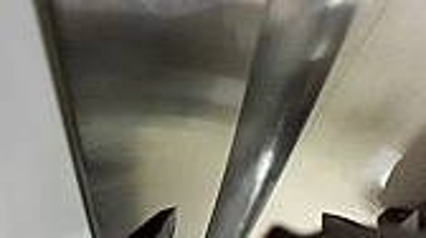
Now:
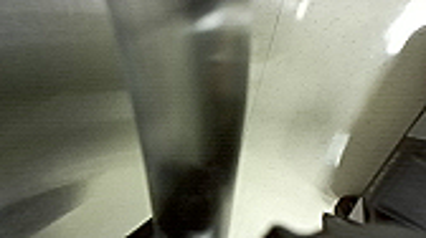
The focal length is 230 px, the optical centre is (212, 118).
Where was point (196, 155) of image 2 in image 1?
moved
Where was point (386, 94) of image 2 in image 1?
out of view
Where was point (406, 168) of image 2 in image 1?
out of view
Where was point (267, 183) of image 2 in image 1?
[309, 179]
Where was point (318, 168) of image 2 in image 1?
[370, 174]
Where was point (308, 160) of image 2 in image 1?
[360, 164]
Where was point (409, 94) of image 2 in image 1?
out of view
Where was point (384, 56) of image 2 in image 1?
out of view
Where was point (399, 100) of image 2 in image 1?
out of view
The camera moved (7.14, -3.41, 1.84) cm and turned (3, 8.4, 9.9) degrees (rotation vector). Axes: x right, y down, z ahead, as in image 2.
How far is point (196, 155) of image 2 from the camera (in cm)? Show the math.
Match in image 1: it moved, so can't triangulate
Estimated depth: about 8.1 cm
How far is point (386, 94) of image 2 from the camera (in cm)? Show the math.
Match in image 1: out of view, so can't triangulate
Estimated depth: about 68.3 cm
